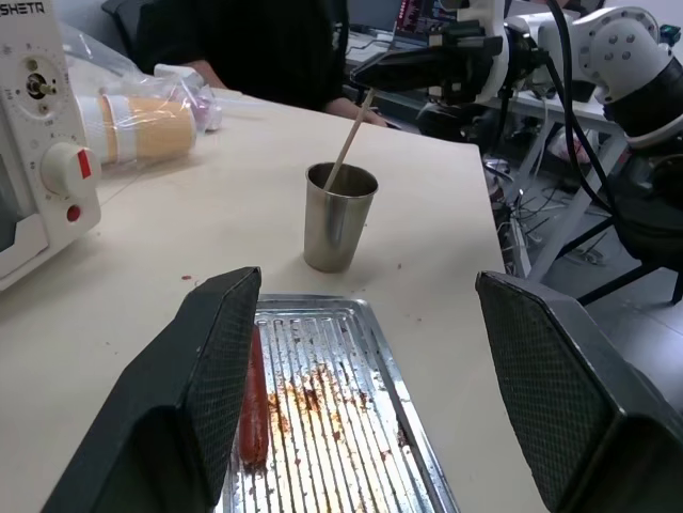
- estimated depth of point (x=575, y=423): 6.4 cm.
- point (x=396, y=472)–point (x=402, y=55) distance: 28.7 cm.
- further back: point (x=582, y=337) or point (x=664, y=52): Point (x=664, y=52).
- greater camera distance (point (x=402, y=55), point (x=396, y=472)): Point (x=402, y=55).
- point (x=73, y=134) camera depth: 28.3 cm.
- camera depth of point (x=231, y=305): 8.0 cm.
